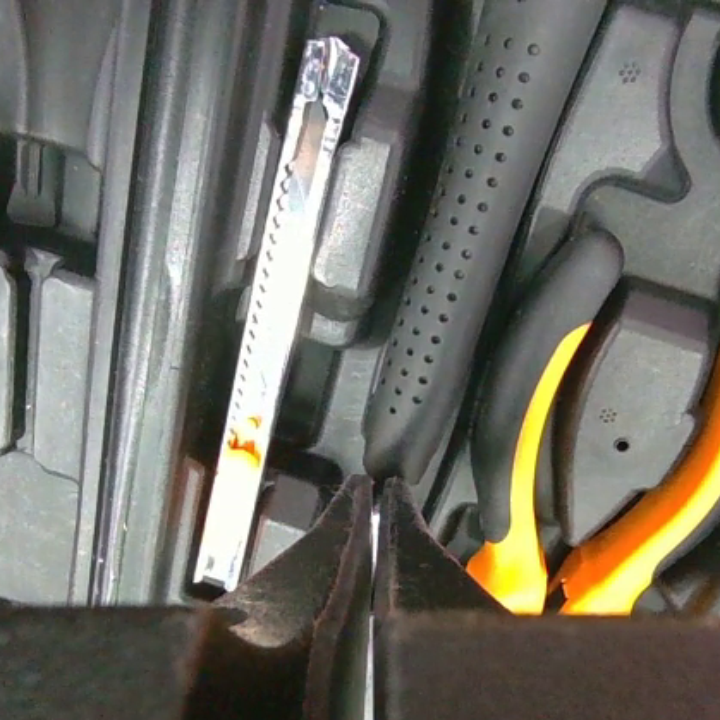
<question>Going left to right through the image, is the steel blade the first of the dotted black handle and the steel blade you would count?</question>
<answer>Yes.</answer>
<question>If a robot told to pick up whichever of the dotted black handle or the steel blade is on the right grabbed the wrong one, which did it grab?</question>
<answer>The steel blade.</answer>
